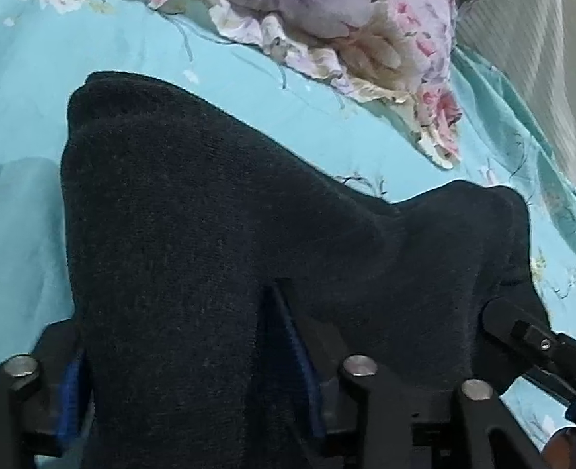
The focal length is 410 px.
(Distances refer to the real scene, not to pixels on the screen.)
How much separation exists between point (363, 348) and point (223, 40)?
233 millimetres

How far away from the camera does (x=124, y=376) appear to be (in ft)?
0.267

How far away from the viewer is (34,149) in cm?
14.3

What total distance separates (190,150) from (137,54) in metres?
0.143

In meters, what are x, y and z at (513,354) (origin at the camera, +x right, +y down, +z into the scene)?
(0.115, 0.061, 0.175)

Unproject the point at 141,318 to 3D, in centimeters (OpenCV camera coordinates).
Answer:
(-3.2, 2.0, 8.7)

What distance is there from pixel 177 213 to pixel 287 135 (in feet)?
0.572

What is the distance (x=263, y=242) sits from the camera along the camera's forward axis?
12.1 centimetres

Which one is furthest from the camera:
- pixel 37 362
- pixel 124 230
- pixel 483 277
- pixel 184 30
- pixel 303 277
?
pixel 184 30

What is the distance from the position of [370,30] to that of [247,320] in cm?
31.8

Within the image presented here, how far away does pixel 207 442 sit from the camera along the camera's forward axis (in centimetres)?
8.4

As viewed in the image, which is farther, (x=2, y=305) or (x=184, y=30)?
(x=184, y=30)

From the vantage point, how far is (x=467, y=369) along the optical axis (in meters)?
0.139

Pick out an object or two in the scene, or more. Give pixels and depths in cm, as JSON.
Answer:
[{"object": "folded black pants", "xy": [198, 267], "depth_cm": 9.8}]

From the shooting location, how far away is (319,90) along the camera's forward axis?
0.313 metres

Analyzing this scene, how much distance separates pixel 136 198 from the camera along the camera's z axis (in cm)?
9.5

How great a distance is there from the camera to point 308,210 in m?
0.134

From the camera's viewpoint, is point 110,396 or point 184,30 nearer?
point 110,396
